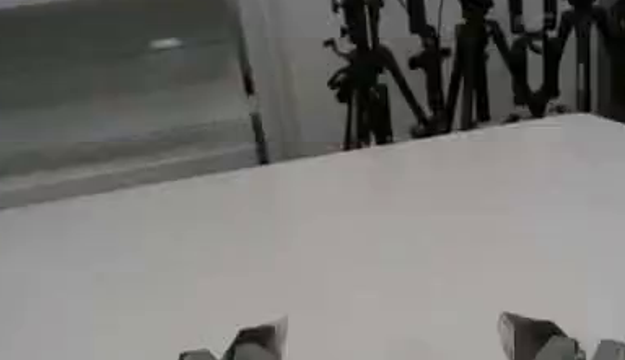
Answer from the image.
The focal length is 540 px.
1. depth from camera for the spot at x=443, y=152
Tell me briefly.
Roughly 61.5 centimeters.
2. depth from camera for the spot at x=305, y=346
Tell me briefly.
Roughly 28.8 centimeters.
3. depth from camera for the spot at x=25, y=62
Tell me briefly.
Roughly 146.0 centimeters.
